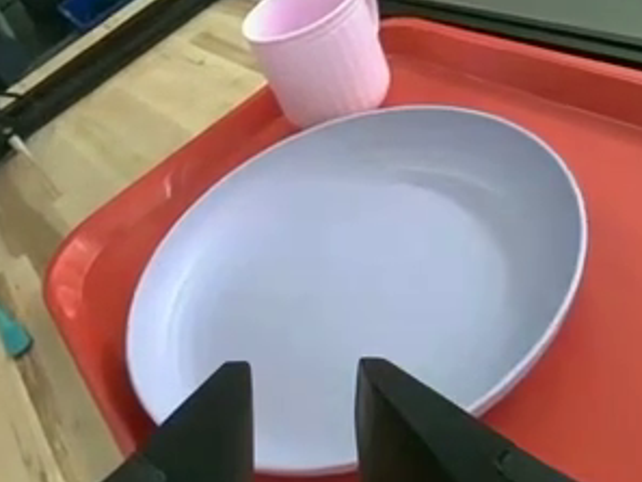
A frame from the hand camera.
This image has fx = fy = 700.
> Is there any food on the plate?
No, the plate is empty.
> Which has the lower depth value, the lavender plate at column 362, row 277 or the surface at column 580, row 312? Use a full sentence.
The lavender plate at column 362, row 277 and the surface at column 580, row 312 differ in depth, and the closer of them is the surface at column 580, row 312.
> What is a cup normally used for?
It is used for holding drinks.
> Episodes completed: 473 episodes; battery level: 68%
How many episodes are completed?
473 episodes
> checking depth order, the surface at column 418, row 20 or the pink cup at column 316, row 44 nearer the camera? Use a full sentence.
Of the surface at column 418, row 20 and the pink cup at column 316, row 44, the shallower in depth is the pink cup at column 316, row 44.
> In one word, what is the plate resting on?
Tray
